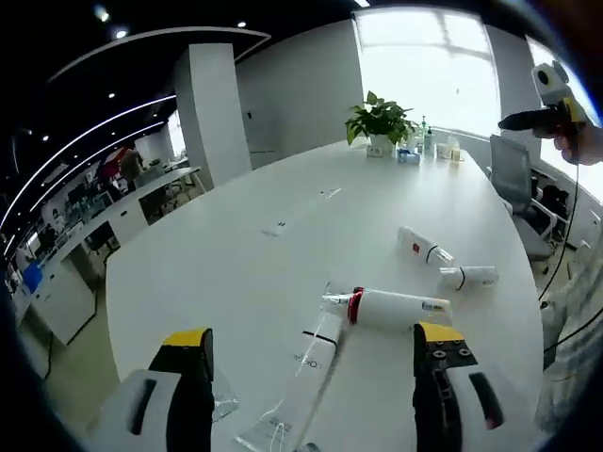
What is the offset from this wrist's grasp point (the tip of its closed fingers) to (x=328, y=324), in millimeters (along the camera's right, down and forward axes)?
(24, 50, 91)

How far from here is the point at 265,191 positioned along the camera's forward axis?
27.03 inches

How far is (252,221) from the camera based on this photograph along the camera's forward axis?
502 mm

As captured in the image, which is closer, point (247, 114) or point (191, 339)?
point (191, 339)

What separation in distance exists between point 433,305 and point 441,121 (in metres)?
2.353

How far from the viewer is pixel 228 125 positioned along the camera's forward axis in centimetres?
213.5

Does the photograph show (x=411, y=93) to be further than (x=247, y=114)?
No

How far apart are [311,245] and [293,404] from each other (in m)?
0.283

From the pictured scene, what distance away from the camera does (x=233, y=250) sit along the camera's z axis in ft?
1.331

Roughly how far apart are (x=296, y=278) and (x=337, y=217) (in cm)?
20.8

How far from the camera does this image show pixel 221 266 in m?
0.364

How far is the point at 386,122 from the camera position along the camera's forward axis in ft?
2.779

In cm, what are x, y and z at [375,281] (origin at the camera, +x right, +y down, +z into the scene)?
(10.0, 6.6, 28.8)

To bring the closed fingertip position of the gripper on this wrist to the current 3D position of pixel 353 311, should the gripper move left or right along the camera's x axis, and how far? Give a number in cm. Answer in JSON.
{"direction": "right", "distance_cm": 5.5}

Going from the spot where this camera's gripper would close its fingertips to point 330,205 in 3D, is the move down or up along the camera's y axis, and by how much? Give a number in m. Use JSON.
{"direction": "up", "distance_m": 0.136}

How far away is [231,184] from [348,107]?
202.4cm

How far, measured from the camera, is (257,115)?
2755mm

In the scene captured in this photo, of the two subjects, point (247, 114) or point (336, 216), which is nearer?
point (336, 216)

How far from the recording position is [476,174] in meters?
0.687

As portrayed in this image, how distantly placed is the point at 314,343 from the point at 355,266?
0.503 feet

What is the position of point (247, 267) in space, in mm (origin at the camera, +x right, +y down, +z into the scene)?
(-116, 55, 353)

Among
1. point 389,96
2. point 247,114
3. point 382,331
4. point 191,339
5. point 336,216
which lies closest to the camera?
point 191,339

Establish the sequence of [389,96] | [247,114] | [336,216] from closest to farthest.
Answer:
[336,216] < [389,96] < [247,114]

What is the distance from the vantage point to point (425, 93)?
149.3cm

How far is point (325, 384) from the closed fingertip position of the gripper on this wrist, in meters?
0.119

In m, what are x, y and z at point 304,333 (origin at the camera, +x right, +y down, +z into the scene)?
(-0.007, 0.117, 0.224)

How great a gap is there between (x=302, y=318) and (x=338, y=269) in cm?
10.6
